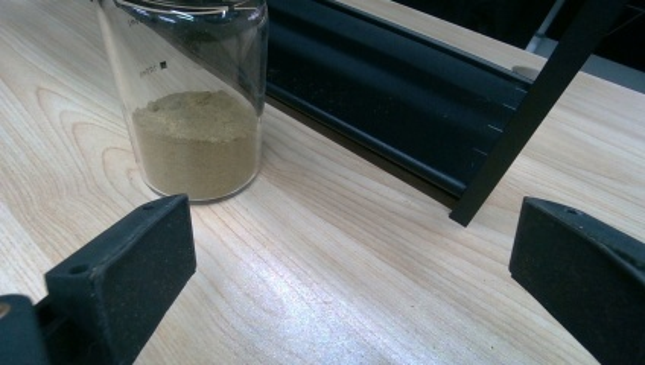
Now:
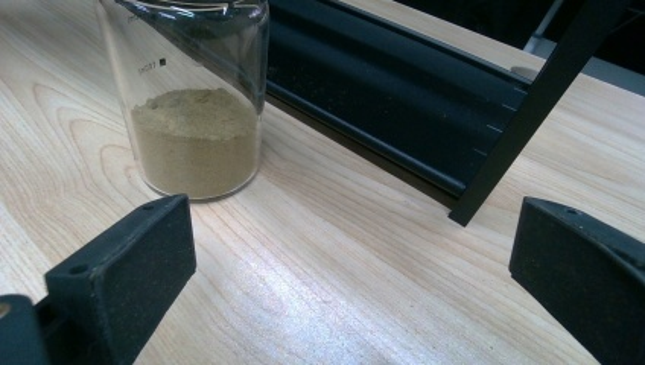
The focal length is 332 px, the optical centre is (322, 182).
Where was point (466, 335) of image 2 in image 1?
[467, 335]
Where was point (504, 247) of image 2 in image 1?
[505, 247]
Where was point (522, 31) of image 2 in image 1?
[524, 30]
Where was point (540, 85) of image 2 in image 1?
[541, 85]
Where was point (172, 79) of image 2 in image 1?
[173, 82]
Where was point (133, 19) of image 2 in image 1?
[134, 22]
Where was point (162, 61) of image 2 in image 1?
[162, 64]
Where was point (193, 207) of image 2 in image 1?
[194, 208]
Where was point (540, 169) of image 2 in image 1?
[542, 169]
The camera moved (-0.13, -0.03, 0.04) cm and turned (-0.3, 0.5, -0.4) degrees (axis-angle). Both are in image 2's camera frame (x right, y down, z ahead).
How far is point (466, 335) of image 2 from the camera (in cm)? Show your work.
Match in image 1: (467, 335)
Lens distortion: small
With the camera's turn undone = (467, 335) rotated by (0.3, -0.5, 0.4) degrees = (462, 333)
Disparity in x = 462 - 466 = -4 px, too small to triangulate
Estimated depth ≈ 13.0 cm
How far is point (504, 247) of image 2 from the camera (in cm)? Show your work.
Match in image 1: (505, 247)
Lens distortion: small
With the camera's turn undone = (505, 247) rotated by (0.3, -0.5, 0.4) degrees = (501, 246)
Disparity in x = 501 - 504 = -3 px, too small to triangulate
Estimated depth ≈ 16.7 cm
